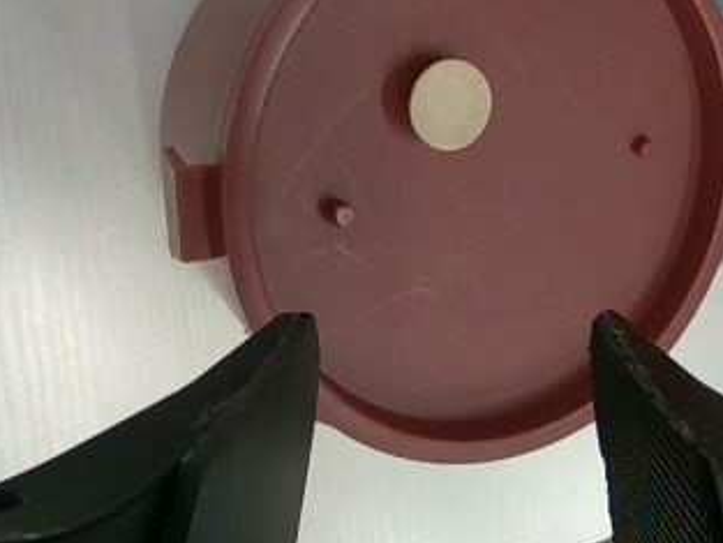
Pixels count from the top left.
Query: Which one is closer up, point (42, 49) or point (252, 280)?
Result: Point (252, 280)
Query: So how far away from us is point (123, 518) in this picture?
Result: 72 mm
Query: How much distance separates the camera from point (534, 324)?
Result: 237 mm
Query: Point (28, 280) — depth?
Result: 274 mm
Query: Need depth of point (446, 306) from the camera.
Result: 225 mm
